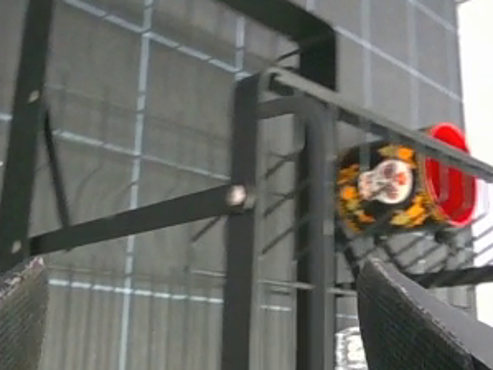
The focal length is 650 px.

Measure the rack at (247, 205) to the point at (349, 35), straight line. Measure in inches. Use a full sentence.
Taking depth into account, the rack at (247, 205) and the point at (349, 35) are 22.1 inches apart.
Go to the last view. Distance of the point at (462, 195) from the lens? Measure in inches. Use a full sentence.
The point at (462, 195) sits 26.1 inches from the camera.
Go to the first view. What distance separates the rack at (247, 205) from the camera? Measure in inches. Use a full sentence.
The camera sees the rack at (247, 205) at a depth of 9.7 inches.
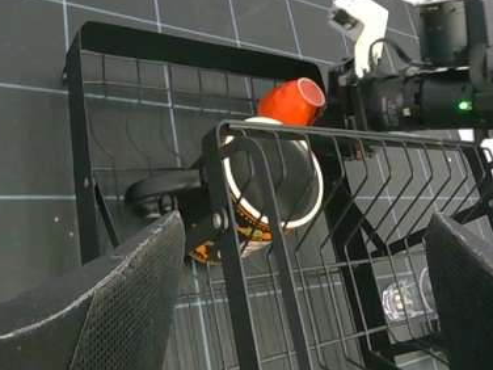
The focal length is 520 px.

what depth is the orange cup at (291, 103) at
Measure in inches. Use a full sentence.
The depth of the orange cup at (291, 103) is 21.1 inches.
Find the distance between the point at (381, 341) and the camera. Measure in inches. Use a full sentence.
As far as I can tell, the point at (381, 341) is 21.1 inches from the camera.
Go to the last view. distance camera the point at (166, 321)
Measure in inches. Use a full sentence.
The point at (166, 321) appears at a camera distance of 5.4 inches.
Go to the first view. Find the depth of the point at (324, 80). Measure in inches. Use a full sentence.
The camera sees the point at (324, 80) at a depth of 24.1 inches.
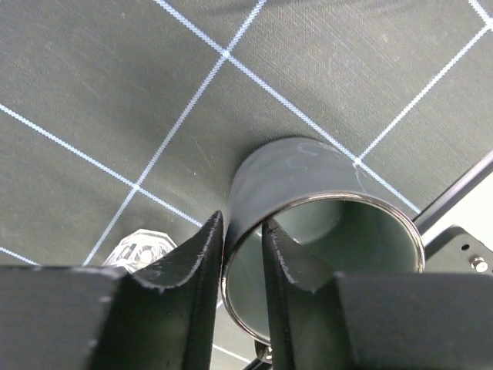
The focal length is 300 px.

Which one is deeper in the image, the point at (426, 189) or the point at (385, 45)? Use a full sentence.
Of the two, the point at (385, 45) and the point at (426, 189), the farther is the point at (426, 189).
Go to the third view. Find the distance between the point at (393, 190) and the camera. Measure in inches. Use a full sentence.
From the lens, the point at (393, 190) is about 8.3 inches away.
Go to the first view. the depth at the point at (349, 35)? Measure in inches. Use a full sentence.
The point at (349, 35) appears at a camera distance of 30.0 inches.
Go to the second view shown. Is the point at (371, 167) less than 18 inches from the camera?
No
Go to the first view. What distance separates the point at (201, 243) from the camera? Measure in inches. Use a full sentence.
Looking through the camera, the point at (201, 243) is about 21.6 inches away.
